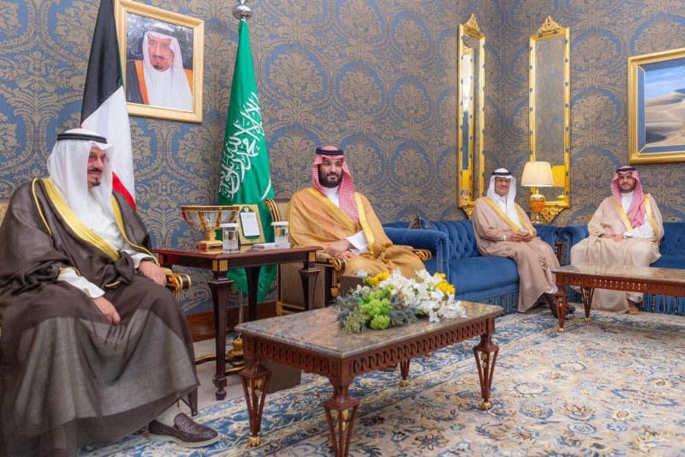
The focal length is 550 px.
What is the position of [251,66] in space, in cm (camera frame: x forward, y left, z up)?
(462, 77, 137)

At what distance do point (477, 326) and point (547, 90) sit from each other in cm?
580

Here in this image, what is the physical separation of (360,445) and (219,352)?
1169 mm

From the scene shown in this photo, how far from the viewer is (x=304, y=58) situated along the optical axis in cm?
543

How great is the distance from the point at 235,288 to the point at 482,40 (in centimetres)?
521

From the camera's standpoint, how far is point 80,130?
2.97 metres

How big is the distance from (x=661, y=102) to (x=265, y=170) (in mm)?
5161

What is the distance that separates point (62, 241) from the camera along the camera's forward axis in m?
2.77

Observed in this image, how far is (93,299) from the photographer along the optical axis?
2.62m

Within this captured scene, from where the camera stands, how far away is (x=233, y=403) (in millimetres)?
3119

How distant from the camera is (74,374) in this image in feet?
7.54

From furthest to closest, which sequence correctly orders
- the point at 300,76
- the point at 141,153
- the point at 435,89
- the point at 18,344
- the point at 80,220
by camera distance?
the point at 435,89 → the point at 300,76 → the point at 141,153 → the point at 80,220 → the point at 18,344

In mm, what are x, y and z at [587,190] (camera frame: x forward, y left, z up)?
(7348, -3298, 507)

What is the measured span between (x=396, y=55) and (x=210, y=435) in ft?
16.7

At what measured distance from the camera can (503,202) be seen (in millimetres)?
6547

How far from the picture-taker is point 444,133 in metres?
7.21

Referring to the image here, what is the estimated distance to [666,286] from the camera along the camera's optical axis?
4.27m

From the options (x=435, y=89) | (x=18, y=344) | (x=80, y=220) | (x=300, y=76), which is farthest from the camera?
(x=435, y=89)

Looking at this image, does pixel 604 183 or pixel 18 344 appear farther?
pixel 604 183

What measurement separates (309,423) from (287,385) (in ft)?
2.02

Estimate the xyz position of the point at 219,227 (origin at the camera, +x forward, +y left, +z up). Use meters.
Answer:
(3.51, 0.79, 0.01)

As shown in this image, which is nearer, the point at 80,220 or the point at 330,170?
the point at 80,220

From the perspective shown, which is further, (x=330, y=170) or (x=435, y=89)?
(x=435, y=89)
